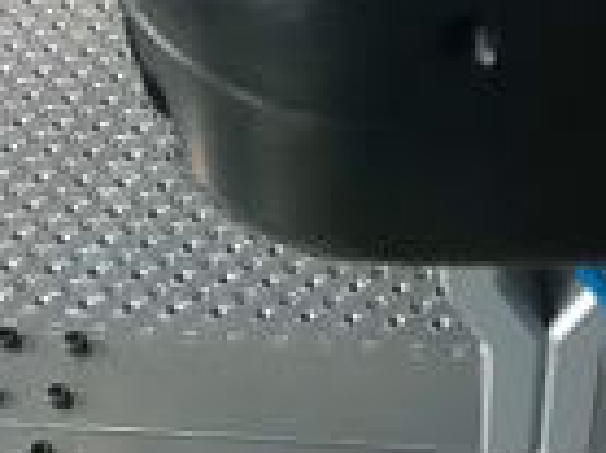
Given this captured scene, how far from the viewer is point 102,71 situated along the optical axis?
2.380 feet

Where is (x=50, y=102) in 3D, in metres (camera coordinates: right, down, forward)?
(-0.129, -0.062, 0.710)

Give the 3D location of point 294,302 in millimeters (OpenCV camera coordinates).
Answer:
(-4, 34, 598)

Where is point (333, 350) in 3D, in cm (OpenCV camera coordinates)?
(1.3, 5.4, 57.7)

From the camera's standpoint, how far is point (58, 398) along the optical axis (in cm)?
56.4

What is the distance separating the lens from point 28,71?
72.9 cm

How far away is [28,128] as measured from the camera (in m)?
0.695

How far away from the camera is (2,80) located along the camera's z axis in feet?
2.374

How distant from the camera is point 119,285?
0.612 meters

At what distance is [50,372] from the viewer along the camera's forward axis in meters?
0.577

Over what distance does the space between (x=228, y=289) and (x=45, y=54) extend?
204mm

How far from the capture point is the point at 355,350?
57.6 cm

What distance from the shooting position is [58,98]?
71.1 centimetres
